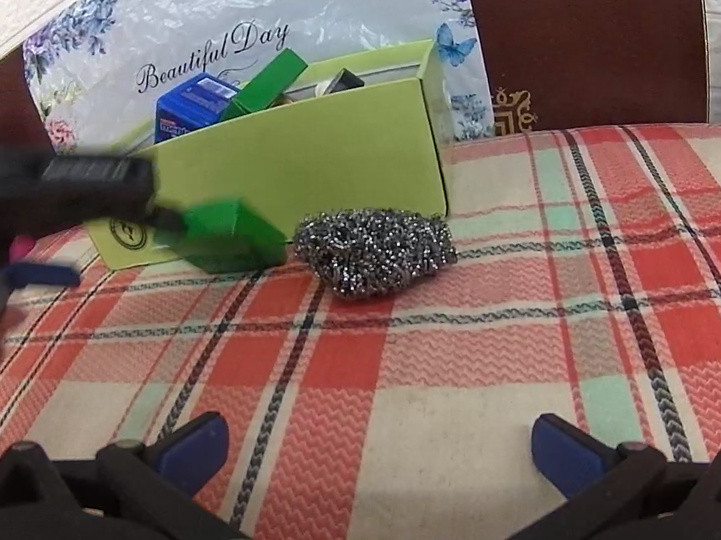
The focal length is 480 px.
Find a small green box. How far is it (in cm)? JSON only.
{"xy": [234, 235], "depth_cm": 23.8}
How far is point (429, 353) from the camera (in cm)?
20.0
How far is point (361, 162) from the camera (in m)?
0.259
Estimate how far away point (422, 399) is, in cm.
18.1
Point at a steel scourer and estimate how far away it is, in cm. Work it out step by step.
Location: (377, 255)
Edges: (302, 261), (452, 242)
Apparent span = sqrt((452 - 302)^2 + (261 - 242)^2) = 151 px
Real span: about 7.5 cm
Depth = focal length * real span / apparent span = 480 * 7.5 / 151 = 23.8 cm
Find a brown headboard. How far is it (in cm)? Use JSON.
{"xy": [582, 2], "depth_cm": 30.6}
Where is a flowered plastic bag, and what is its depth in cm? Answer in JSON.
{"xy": [250, 2], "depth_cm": 34.6}
